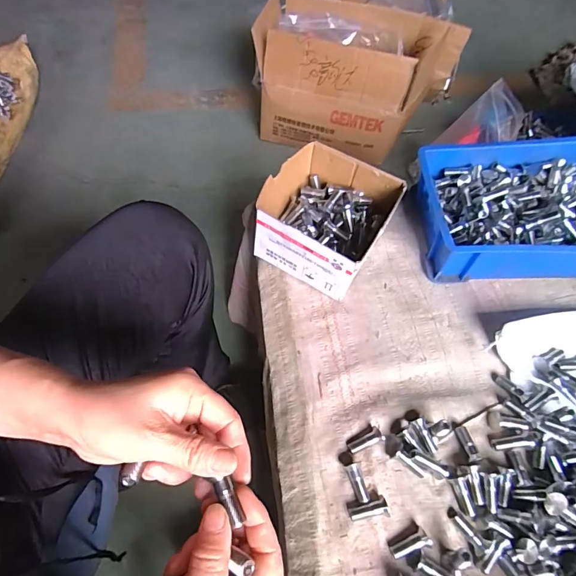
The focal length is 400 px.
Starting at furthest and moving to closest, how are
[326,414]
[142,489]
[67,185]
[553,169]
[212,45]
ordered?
[212,45] > [67,185] > [142,489] > [553,169] > [326,414]

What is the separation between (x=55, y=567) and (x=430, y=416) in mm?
391

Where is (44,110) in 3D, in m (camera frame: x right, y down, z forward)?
(-0.695, -0.505, 1.115)

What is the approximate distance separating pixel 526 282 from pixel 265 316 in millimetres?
340

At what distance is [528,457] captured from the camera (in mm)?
405

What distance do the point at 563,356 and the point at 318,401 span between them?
11.55 inches

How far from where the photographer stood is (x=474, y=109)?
0.92 m

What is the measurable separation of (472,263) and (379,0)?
95.0cm

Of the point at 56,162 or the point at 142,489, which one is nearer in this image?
the point at 142,489

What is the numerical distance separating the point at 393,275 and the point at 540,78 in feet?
4.34

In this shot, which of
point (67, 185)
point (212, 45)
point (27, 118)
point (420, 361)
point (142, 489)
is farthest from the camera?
point (212, 45)

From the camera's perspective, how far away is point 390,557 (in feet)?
1.15

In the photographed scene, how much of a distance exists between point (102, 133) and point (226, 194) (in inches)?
16.69

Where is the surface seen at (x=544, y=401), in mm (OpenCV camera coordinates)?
(274, 122, 436)

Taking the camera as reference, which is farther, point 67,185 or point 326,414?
point 67,185

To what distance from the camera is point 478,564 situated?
0.35 meters

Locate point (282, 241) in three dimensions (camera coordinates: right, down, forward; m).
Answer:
(-0.007, -0.052, 0.456)

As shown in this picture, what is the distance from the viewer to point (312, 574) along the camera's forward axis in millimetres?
339

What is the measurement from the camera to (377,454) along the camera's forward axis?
1.296ft

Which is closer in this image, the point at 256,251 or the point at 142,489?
the point at 256,251

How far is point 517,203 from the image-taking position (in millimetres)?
532

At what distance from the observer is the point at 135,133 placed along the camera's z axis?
1115mm

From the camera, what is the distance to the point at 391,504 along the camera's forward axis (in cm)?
37.3
